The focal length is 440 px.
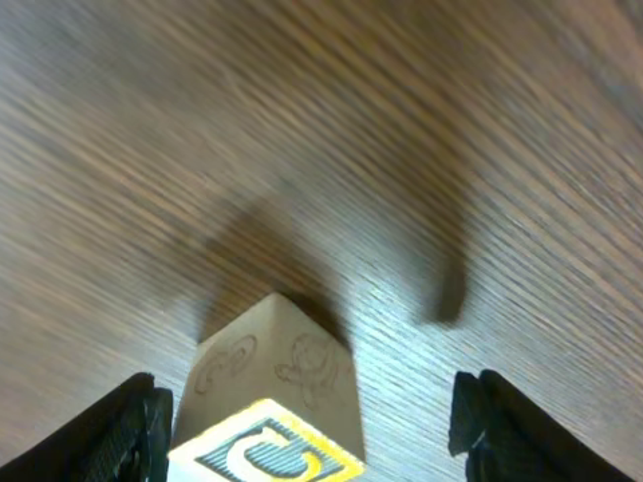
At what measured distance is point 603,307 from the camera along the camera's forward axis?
105 millimetres

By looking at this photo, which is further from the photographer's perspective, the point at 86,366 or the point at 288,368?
the point at 86,366

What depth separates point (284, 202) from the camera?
8.9cm

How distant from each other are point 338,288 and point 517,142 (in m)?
0.05

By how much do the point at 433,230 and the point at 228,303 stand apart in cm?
4.9

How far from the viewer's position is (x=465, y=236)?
0.09 meters

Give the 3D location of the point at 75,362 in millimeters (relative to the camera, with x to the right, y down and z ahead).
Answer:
(-66, 33, 112)

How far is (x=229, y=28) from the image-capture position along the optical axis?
0.235 feet

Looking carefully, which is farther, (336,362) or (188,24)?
(336,362)

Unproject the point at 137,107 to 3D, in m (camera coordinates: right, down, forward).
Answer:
(-0.034, -0.025, 0.078)

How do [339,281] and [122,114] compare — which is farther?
[339,281]

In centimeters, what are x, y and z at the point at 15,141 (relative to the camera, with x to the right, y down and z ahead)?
(-6.0, -2.0, 8.0)

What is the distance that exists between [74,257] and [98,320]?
19mm

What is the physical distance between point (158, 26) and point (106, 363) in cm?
8.6

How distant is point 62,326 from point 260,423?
6.1 centimetres

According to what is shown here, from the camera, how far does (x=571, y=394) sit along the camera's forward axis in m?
0.12

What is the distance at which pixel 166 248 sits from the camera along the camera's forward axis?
9.4 centimetres

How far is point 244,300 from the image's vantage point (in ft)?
0.33

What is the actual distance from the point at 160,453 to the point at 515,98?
98 millimetres

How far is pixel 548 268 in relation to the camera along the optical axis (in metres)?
0.10

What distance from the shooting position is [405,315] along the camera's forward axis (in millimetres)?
105
